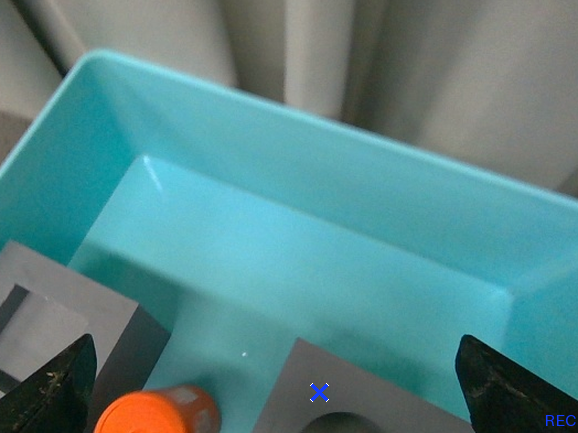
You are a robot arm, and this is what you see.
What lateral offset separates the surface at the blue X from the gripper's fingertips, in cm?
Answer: Right 3.3 centimetres
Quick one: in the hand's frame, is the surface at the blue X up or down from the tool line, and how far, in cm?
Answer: Down 9.2 centimetres
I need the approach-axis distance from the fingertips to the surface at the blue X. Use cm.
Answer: 6.8 centimetres
